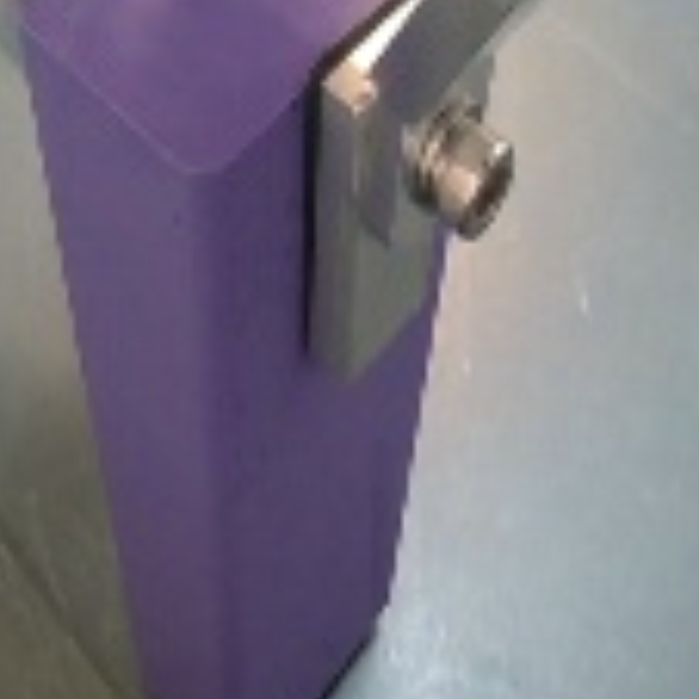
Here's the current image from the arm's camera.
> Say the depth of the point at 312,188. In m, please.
Approx. 0.13m.
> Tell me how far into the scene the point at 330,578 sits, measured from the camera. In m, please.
Approx. 0.21m.
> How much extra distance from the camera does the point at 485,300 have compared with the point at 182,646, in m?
Approx. 0.11m.
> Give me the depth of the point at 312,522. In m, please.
Approx. 0.19m.
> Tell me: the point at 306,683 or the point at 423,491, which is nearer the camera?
The point at 306,683.
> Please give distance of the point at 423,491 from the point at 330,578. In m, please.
Approx. 0.07m.
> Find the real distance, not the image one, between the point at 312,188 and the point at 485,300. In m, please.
Approx. 0.18m.
